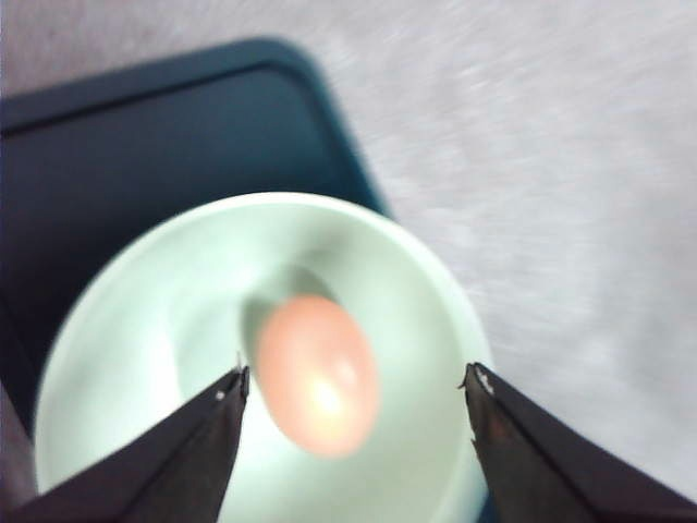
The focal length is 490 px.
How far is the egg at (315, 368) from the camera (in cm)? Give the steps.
Real span ≈ 6.6 cm
Endpoints: (292, 299), (345, 456)
Span in pixels = √((345 - 292)² + (456 - 299)²) = 166 px
Distance from the camera = focal length × real span / span in pixels = 490 × 6.6 / 166 = 19.5 cm
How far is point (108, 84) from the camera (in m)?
0.201
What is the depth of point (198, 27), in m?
0.226
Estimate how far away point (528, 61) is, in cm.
29.9
